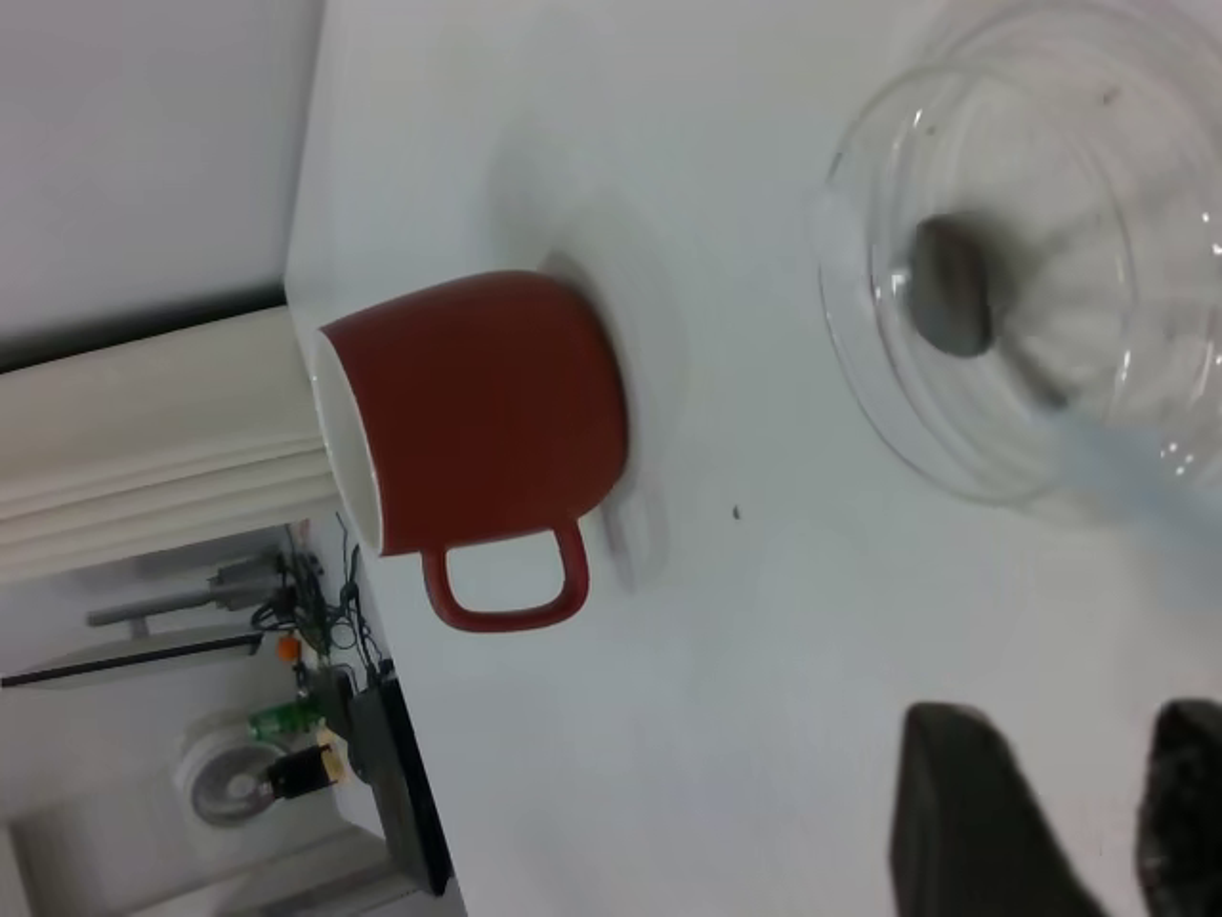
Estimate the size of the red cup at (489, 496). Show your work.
True span ≈ 12.1 cm
Edges: (447, 284), (516, 628)
Span in the image = √((516 − 447)² + (628 − 284)²) = 351 px
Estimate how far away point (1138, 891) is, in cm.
22.8
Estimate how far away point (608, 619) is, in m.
0.46
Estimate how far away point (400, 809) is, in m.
1.40
